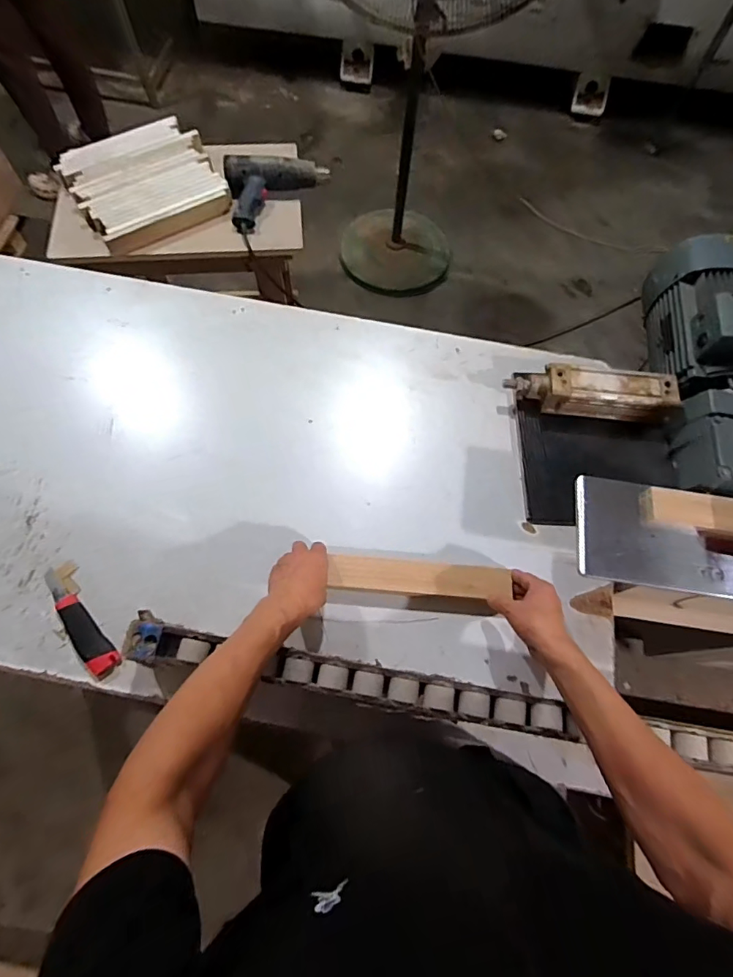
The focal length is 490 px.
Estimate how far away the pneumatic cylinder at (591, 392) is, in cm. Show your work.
Opposite edges: (503, 384), (680, 401)
Physical size across the view ≈ 29.6 cm
Apparent size = √((680 − 503)² + (401 − 384)²) = 178 px
Distance = focal length × physical size / apparent size = 490 × 29.6 / 178 = 81.5 cm
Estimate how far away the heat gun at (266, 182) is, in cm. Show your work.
Opposite edges: (224, 176), (330, 176)
Physical size across the view ≈ 25.3 cm
Apparent size = 330 − 224 = 106 px
Distance = focal length × physical size / apparent size = 490 × 25.3 / 106 = 117.0 cm
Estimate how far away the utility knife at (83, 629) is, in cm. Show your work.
Opposite edges: (53, 568), (107, 677)
Physical size across the view ≈ 16.9 cm
Apparent size = √((107 − 53)² + (677 − 568)²) = 122 px
Distance = focal length × physical size / apparent size = 490 × 16.9 / 122 = 67.9 cm
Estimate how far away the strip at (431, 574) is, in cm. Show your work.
Opposite edges: (328, 571), (512, 585)
Physical size across the view ≈ 26.7 cm
Apparent size = √((512 − 328)² + (585 − 571)²) = 185 px
Distance = focal length × physical size / apparent size = 490 × 26.7 / 185 = 70.7 cm
